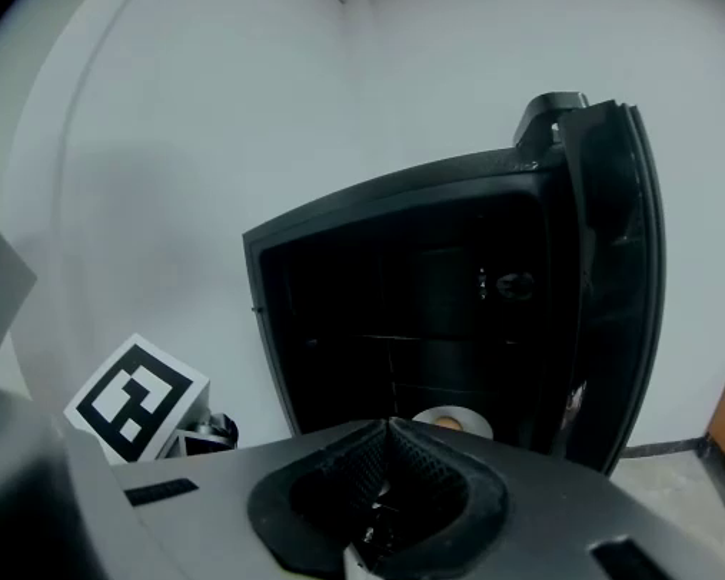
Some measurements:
Locate a plate and estimate the distance from the camera (cm). If something is missing from the image, reply 'none'.
=> (475, 423), 32.0 cm
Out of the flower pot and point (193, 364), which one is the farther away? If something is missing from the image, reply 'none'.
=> none
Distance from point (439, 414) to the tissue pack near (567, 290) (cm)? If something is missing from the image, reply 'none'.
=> none
